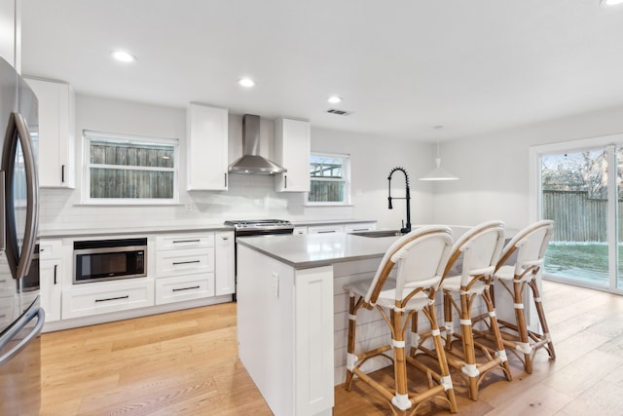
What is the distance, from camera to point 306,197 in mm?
4906

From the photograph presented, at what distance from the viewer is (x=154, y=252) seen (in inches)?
127

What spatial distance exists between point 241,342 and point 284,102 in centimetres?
276

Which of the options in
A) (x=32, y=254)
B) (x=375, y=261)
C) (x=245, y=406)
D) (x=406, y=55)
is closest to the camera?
(x=32, y=254)

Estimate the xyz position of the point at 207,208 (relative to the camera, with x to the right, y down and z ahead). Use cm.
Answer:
(-140, 1, 410)

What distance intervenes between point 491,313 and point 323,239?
4.12ft

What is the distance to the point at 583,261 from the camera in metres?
4.35

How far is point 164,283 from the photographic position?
10.8 ft

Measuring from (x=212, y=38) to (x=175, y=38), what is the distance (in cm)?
27

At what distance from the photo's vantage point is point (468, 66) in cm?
276

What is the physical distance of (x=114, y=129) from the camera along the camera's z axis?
3596mm

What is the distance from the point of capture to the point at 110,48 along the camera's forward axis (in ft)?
7.91

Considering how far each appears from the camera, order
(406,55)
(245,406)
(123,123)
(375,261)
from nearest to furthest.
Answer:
(245,406), (375,261), (406,55), (123,123)

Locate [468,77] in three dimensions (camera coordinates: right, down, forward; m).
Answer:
(1.56, -1.29, 3.00)

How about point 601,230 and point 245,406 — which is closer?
point 245,406

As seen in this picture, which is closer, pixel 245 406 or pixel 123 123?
pixel 245 406

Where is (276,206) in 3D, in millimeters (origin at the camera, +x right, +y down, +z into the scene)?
(-525, -30, 4605)

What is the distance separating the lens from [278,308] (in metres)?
1.62

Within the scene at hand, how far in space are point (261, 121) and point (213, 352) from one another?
10.3ft

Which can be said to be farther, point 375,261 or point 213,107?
point 213,107

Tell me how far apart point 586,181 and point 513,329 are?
3232mm

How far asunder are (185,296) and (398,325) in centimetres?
264

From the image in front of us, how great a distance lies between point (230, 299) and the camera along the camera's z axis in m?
3.75
